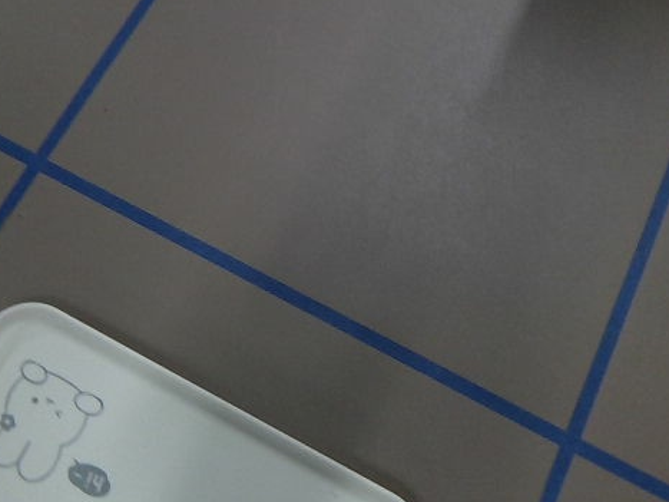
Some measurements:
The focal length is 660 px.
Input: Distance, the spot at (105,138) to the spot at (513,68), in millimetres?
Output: 304
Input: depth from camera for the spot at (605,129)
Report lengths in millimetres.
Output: 488
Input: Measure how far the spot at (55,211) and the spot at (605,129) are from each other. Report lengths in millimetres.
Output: 397
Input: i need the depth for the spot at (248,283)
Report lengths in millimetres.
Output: 445
